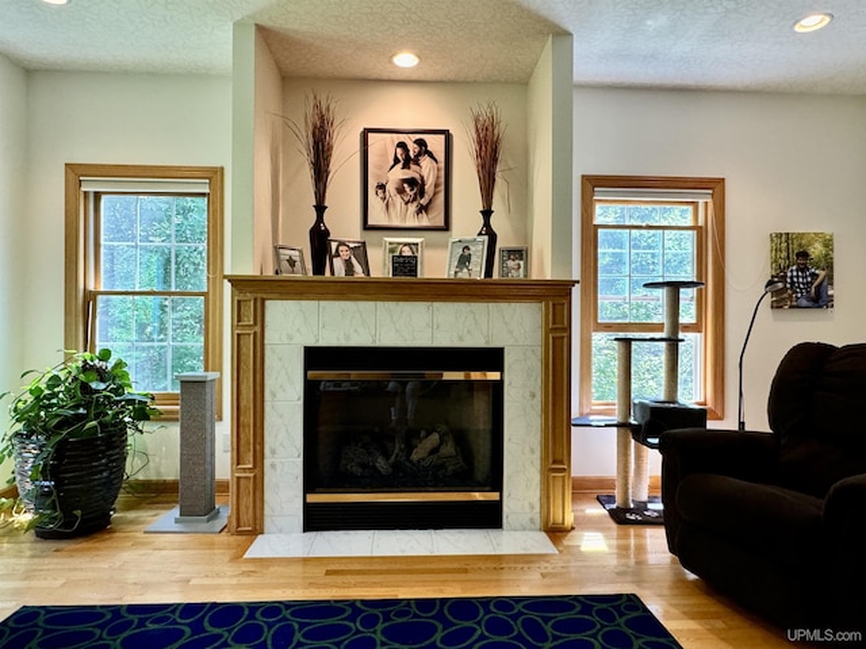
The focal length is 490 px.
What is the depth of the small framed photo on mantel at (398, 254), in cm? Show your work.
Edges: (383, 257), (422, 257)
True size: about 23.8 cm
Apparent size = 422 - 383 = 39 px
Distance from the camera = focal length * true size / apparent size = 490 * 23.8 / 39 = 299.0 cm
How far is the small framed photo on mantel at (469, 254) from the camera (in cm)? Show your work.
Edges: (466, 237), (466, 278)
True size: about 23.7 cm
Apparent size = 278 - 237 = 41 px
Distance from the camera = focal length * true size / apparent size = 490 * 23.7 / 41 = 283.2 cm
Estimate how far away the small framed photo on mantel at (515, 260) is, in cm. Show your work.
Edges: (513, 246), (513, 278)
True size: about 19.3 cm
Apparent size = 278 - 246 = 32 px
Distance from the camera = focal length * true size / apparent size = 490 * 19.3 / 32 = 295.5 cm
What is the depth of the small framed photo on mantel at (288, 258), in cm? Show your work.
Edges: (274, 260), (304, 260)
True size: about 17.2 cm
Apparent size = 304 - 274 = 30 px
Distance from the camera = focal length * true size / apparent size = 490 * 17.2 / 30 = 280.9 cm
